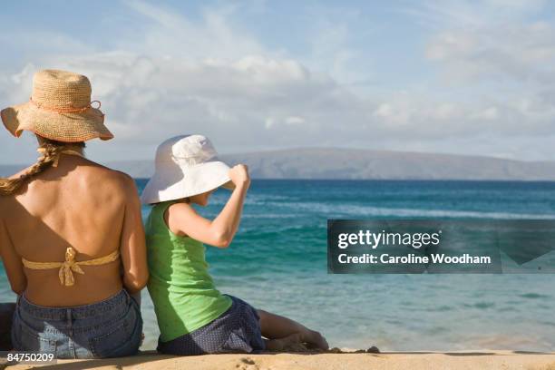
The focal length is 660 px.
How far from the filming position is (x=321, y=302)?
7.82 meters

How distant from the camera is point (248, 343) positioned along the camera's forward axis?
10.6 feet

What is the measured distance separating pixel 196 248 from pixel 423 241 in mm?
8523

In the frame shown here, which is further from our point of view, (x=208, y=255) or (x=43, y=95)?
(x=208, y=255)

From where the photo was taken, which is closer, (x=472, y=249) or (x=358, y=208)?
(x=472, y=249)

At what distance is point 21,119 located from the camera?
3082 millimetres

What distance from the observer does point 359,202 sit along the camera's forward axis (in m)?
40.3

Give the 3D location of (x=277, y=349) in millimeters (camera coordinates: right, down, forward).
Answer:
(2, 853, 3428)

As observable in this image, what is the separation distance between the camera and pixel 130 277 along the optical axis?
312 cm

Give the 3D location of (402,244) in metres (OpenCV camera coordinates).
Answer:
(2.29, 1.09, 12.16)

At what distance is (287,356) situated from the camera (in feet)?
10.3

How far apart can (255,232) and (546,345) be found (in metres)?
11.4

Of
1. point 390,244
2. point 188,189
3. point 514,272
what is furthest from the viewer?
point 390,244

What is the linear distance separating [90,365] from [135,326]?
0.34 metres

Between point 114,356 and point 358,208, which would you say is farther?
point 358,208

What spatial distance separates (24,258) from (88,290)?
33cm

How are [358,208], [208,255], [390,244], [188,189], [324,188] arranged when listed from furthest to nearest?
[324,188] → [358,208] → [390,244] → [208,255] → [188,189]

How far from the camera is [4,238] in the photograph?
3.05 m

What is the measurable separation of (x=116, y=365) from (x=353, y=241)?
9.29 metres

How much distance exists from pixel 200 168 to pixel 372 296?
5329 mm

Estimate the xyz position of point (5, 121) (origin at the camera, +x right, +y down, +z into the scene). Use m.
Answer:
(-1.29, -0.30, 3.15)

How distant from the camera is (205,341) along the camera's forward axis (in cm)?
316

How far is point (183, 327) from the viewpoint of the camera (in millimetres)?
3172
